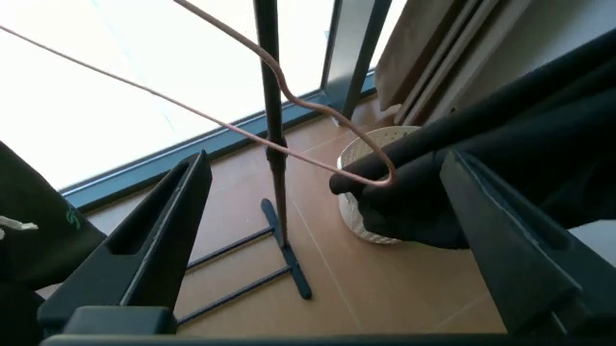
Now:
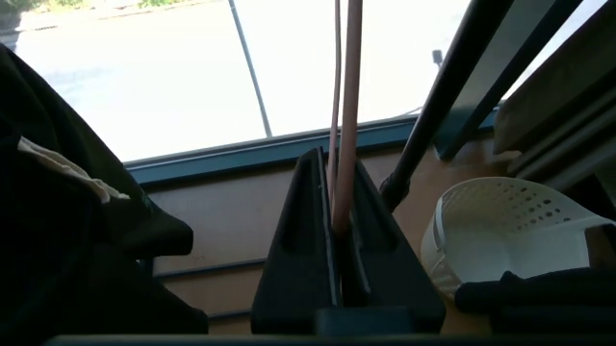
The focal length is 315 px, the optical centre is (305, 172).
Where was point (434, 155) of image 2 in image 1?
[333, 123]
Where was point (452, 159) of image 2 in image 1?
[349, 123]
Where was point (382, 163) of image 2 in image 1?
[290, 142]
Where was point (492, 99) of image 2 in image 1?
[364, 63]
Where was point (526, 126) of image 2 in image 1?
[397, 81]
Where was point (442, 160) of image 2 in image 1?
[340, 126]
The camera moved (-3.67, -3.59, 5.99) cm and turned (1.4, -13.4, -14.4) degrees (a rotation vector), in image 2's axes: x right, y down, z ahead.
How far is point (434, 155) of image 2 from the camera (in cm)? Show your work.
In image 1: (333, 123)
Lens distortion: small
Corrected for the turn = (333, 123) rotated by (-1.4, 13.4, 14.4) degrees = (420, 147)
Parallax in x = 420 − 434 = -14 px
Pixels from centre = 420 − 305 = 115 px
Depth = (focal length × move right − pixels from centre × move ahead) / parallax = (315 × (-3.67) − 115 × 5.99) / (-14) = (-1156.05 − 688.85) / (-14) = -1844.9 / (-14) = 131.8 cm
